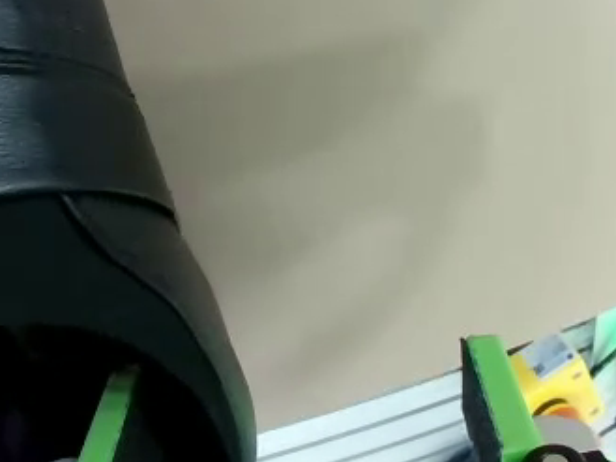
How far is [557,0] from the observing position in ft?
0.642

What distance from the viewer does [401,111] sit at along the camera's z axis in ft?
0.670

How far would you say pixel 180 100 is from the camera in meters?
0.187

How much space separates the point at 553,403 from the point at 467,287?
225 millimetres

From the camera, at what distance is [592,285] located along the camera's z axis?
0.873 ft

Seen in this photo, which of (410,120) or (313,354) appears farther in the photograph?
(313,354)

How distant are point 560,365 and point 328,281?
0.258 metres

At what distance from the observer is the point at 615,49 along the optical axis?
0.688ft

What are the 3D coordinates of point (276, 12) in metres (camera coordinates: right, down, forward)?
(-0.009, -0.060, 0.180)

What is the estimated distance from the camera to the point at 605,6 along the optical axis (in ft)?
0.658

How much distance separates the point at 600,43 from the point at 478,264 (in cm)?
9.0

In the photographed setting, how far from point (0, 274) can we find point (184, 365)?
0.038 meters

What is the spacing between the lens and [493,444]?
0.111 meters

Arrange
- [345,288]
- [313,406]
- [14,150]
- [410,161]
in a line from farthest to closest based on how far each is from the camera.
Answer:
[313,406] → [345,288] → [410,161] → [14,150]

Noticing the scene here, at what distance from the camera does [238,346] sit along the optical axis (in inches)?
9.40

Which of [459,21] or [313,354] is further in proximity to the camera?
[313,354]

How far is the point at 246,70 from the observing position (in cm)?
18.7

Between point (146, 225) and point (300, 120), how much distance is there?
0.294 feet

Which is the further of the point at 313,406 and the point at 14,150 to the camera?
the point at 313,406

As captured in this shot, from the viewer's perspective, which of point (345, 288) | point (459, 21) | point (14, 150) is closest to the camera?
point (14, 150)

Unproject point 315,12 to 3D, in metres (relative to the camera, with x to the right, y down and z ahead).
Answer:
(0.002, -0.061, 0.182)

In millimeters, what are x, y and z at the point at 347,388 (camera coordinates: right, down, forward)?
(15, 62, 262)
